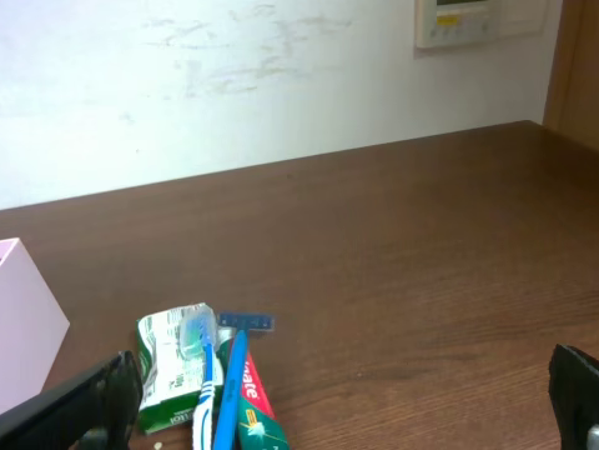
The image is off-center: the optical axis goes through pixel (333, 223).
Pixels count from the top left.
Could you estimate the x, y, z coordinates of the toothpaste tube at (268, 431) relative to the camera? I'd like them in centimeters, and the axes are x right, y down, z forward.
(-3.9, 12.6, 24.5)
